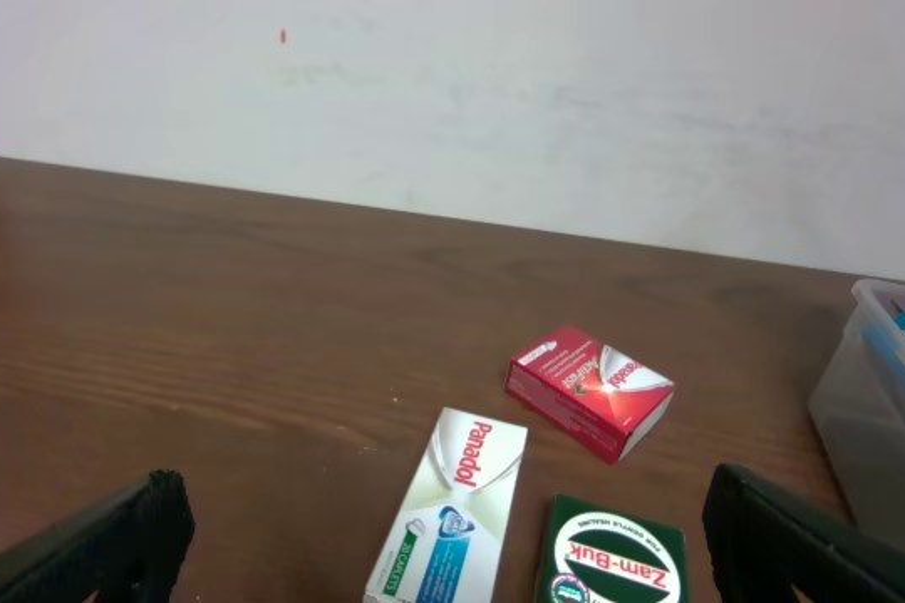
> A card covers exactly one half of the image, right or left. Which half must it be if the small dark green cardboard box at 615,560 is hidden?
Right
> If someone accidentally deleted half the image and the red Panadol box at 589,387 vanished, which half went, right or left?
Right
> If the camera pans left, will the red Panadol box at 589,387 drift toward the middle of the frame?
No
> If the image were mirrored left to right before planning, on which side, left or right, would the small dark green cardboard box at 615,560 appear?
Left
